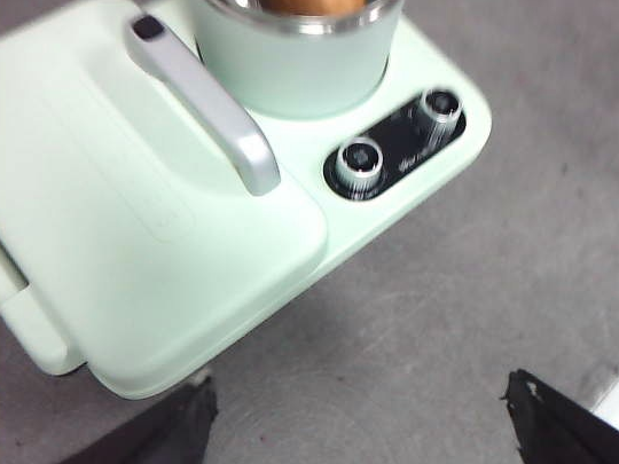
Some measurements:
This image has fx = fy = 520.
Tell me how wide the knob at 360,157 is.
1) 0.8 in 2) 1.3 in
2
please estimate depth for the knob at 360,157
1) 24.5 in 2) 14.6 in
2
